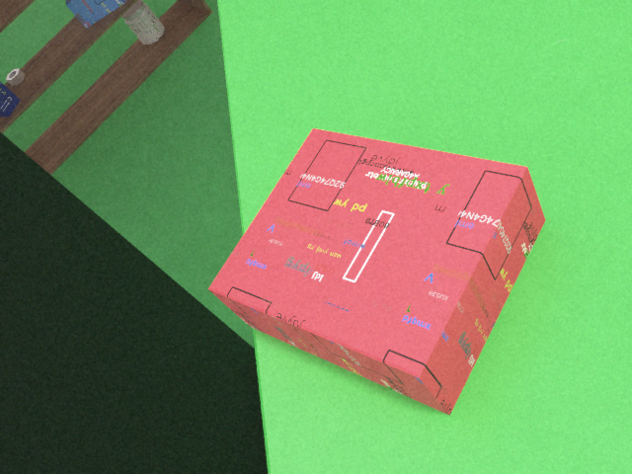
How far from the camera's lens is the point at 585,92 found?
0.276 metres

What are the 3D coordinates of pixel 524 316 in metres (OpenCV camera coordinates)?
(0.071, 0.027, 0.235)

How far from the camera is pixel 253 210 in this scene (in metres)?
0.322

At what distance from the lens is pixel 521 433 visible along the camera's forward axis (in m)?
0.215

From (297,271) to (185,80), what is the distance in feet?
5.321

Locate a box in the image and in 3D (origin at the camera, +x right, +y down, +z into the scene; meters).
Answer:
(385, 260), at (0.023, 0.008, 0.232)

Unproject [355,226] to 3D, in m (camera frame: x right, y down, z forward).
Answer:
(0.014, -0.004, 0.245)

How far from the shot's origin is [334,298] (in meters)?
0.232

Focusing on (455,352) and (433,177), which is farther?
(433,177)

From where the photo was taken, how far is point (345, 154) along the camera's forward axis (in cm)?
26.7

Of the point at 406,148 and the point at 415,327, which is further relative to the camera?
the point at 406,148

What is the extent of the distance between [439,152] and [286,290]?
0.073 meters

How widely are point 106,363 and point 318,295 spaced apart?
24.52 inches

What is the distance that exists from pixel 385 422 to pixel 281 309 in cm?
5.2

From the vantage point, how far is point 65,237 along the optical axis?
0.821m

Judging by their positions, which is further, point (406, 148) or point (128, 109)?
point (128, 109)

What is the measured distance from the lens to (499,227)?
22.2 centimetres

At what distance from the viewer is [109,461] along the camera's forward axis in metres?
0.733
